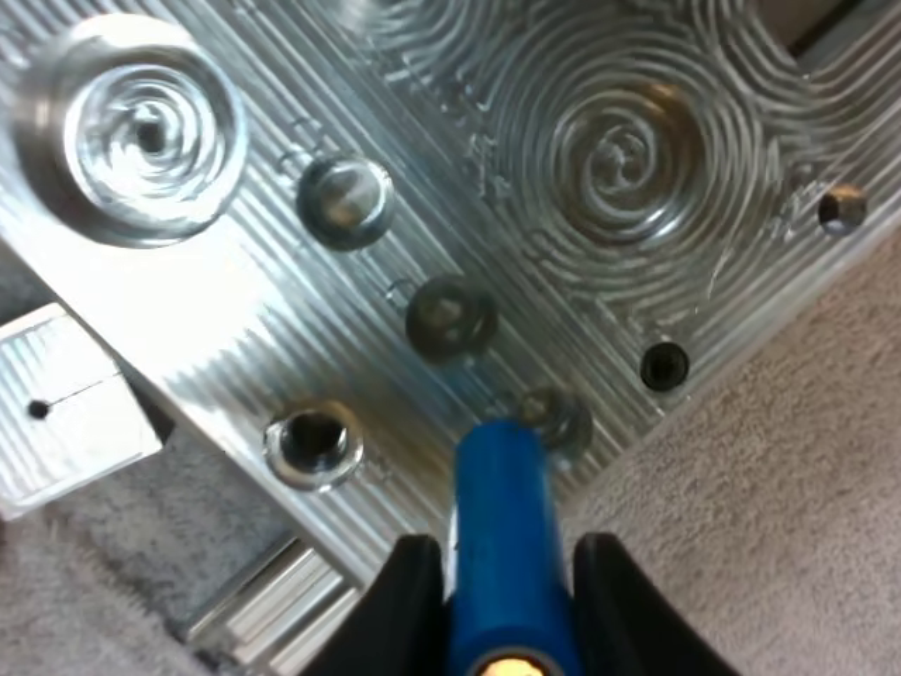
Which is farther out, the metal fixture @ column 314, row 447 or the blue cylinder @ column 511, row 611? The metal fixture.
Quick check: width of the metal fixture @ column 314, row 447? 1.9 centimetres.
